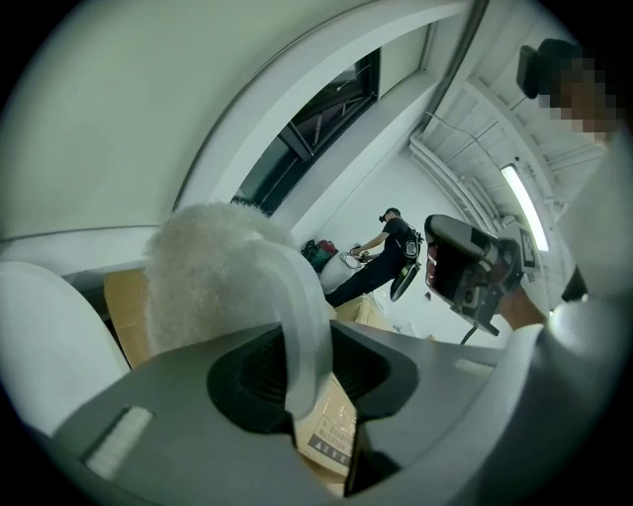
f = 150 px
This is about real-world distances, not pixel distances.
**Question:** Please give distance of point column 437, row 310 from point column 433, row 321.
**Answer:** about 25 cm

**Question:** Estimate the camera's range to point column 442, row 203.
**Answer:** about 208 cm

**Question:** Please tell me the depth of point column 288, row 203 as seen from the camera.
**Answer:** about 123 cm

